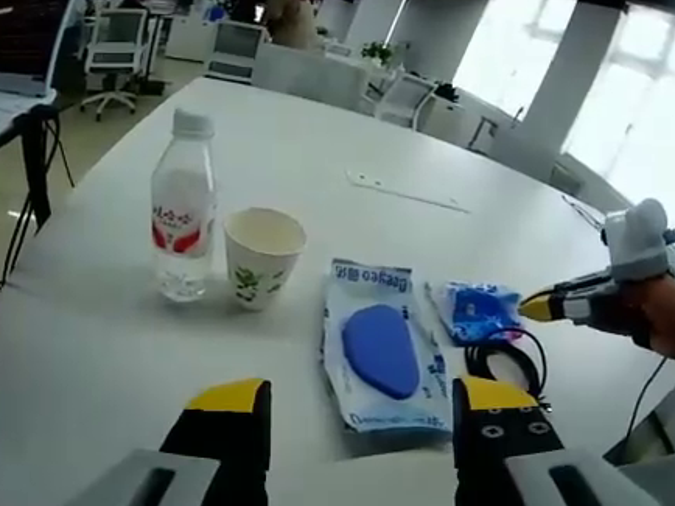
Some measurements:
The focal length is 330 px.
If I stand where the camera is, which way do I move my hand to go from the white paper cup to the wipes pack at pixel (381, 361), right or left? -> right
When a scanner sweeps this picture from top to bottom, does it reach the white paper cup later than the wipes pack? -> no
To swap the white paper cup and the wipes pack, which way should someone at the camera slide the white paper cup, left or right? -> right
